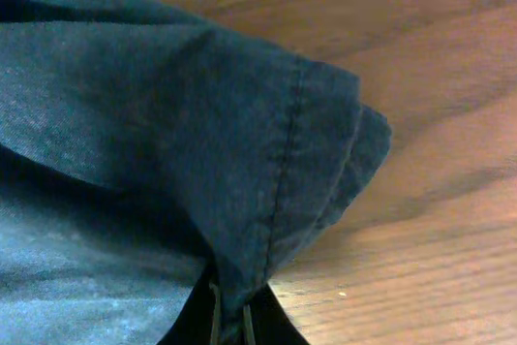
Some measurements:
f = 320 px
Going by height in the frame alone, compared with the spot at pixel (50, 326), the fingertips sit higher.
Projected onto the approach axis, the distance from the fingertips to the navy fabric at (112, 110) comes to 0.3 in.
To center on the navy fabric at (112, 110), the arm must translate left.
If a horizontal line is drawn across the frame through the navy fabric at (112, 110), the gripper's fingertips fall below it.
